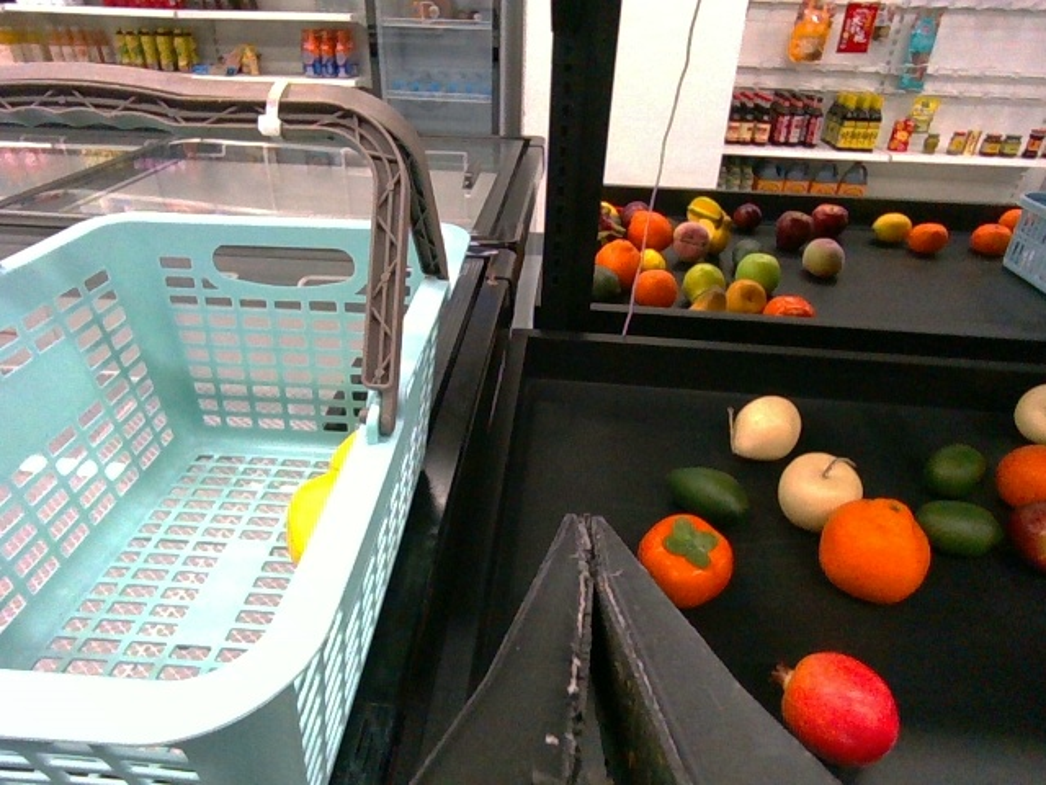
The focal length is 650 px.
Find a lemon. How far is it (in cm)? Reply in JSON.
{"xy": [311, 497], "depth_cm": 40.6}
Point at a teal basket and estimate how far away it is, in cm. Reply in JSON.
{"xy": [1025, 254], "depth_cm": 134.6}
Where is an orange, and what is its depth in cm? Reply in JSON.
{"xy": [873, 555], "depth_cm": 59.3}
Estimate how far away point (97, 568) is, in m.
0.422
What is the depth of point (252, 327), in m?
0.495
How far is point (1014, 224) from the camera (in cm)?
148.2
